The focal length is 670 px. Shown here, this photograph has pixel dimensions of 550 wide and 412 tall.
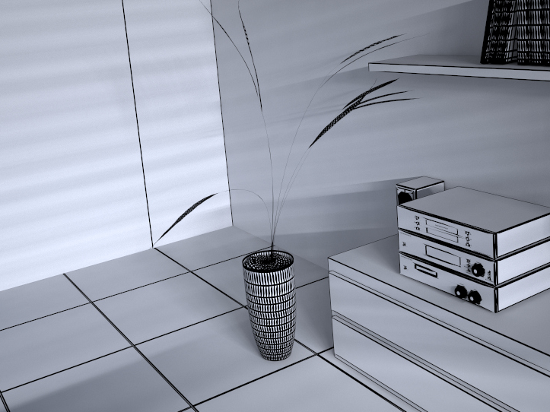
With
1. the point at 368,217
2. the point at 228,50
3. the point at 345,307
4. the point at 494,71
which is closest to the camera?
the point at 494,71

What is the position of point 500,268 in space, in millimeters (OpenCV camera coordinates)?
(716, 194, 2217)

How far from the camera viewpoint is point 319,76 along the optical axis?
137 inches

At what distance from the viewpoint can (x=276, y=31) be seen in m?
3.69

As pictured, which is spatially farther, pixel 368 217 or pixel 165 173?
pixel 165 173

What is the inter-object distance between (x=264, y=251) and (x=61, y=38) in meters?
1.84

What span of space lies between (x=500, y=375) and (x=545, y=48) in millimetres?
1020

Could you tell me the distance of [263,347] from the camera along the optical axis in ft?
9.53

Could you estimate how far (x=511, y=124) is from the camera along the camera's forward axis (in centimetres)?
257

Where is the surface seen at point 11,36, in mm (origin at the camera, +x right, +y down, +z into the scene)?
(-1474, -940, 3589)

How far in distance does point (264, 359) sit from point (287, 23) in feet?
5.81

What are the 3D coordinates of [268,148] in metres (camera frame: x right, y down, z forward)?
(-0.04, -0.35, 4.06)

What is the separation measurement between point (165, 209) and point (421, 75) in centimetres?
208

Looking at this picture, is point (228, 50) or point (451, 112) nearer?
point (451, 112)

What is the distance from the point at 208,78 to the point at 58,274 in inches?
61.1

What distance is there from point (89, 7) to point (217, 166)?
1.35 m

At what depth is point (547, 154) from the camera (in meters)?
2.48

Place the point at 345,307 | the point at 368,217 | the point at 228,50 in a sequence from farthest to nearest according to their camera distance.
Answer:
the point at 228,50, the point at 368,217, the point at 345,307

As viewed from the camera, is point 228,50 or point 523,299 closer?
point 523,299

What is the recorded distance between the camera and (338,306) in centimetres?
280

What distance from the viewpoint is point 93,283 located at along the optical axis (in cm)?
389

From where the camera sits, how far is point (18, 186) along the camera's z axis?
380 cm

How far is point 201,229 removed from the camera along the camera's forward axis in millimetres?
4544
